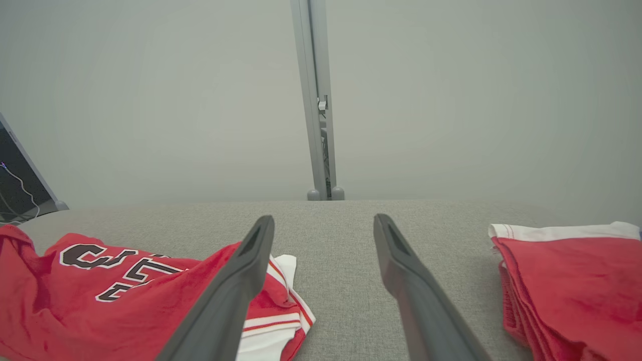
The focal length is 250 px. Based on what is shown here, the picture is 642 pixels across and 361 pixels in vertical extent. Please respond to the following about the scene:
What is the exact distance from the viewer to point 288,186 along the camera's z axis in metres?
0.749

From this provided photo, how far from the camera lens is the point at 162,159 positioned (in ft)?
2.462

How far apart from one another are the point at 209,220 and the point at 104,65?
0.594 metres

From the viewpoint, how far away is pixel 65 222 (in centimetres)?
47.0

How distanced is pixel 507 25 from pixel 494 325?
606 mm

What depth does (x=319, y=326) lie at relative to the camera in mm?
226

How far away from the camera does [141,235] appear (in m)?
0.386

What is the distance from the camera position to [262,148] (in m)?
0.700

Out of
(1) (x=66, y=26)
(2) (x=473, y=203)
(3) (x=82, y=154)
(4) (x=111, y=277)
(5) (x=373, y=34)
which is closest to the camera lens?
(4) (x=111, y=277)

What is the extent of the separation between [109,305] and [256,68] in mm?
574

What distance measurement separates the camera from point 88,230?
0.422 meters

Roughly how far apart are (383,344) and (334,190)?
0.559 meters

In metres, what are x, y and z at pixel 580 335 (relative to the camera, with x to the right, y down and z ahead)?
(0.176, 0.092, 0.157)

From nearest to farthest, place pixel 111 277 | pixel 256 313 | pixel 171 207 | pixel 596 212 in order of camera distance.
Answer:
pixel 256 313 < pixel 111 277 < pixel 171 207 < pixel 596 212

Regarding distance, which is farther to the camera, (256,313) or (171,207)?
(171,207)

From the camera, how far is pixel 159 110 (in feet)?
2.224

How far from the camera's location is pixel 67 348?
0.581 feet

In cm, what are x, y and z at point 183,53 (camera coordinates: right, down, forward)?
(-34.0, -36.2, 60.3)

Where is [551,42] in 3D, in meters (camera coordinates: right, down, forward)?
(0.493, -0.335, 0.501)

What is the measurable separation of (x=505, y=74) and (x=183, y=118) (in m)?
0.810

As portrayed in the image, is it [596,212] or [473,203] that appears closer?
[473,203]

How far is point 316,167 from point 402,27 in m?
0.385

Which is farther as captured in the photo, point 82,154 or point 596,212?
point 82,154
